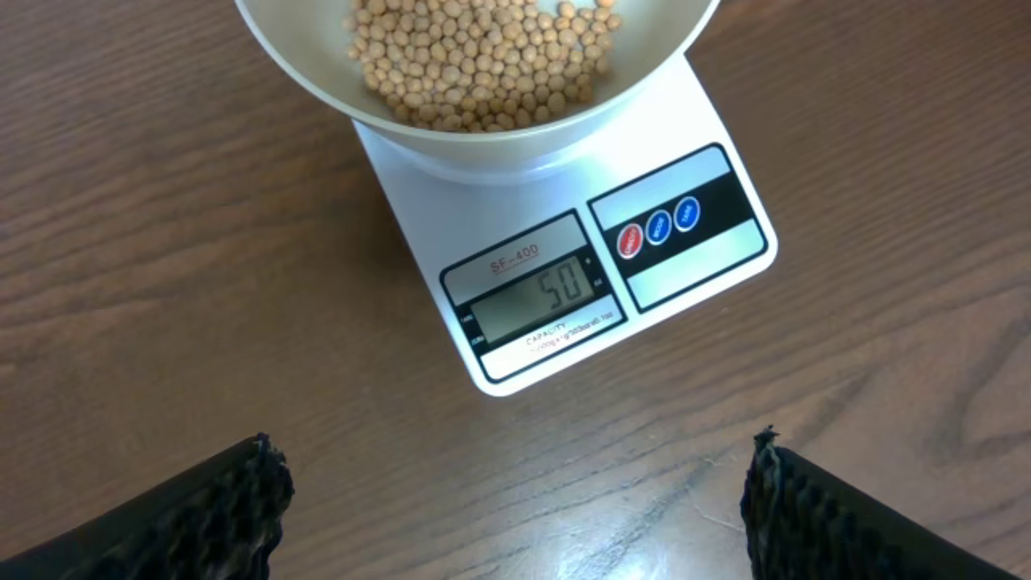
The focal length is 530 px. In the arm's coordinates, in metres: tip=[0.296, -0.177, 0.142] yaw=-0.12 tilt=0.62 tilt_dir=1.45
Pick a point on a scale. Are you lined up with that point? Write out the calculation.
Scale: at (571, 247)
Going straight down, the gripper lands at: (517, 416)
Gap right in the picture ≈ 0.023 m
Gap up in the picture ≈ 0.075 m
Picture right, in the arm's axes = (cos(yaw), sin(yaw)) = (cos(-0.12), sin(-0.12)) = (0.993, -0.120)
Picture up, in the arm's axes = (-sin(yaw), cos(yaw)) = (0.120, 0.993)
Move = gap right × picture right + gap up × picture up = 0.023 × (0.993, -0.120) + 0.075 × (0.120, 0.993) = (0.032, 0.072) m
Target = tip + move = (0.296, -0.177) + (0.032, 0.072) = (0.328, -0.105) m
Distance to move = √(0.032² + 0.072²) = 0.079 m
Lined up (within 0.02 m)? 0.079 ≥ 0.02, so no
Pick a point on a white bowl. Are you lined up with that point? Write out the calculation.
White bowl: at (298, 31)
Going straight down, the gripper lands at: (517, 416)
Gap right in the picture ≈ -0.082 m
Gap up in the picture ≈ 0.143 m
Picture right, in the arm's axes = (cos(yaw), sin(yaw)) = (cos(-0.12), sin(-0.12)) = (0.993, -0.120)
Picture up, in the arm's axes = (-sin(yaw), cos(yaw)) = (0.120, 0.993)
Move = gap right × picture right + gap up × picture up = -0.082 × (0.993, -0.120) + 0.143 × (0.120, 0.993) = (-0.064, 0.152) m
Target = tip + move = (0.296, -0.177) + (-0.064, 0.152) = (0.232, -0.025) m
Distance to move = √((-0.064)² + 0.152²) = 0.165 m
Lined up (within 0.02 m)? 0.165 ≥ 0.02, so no
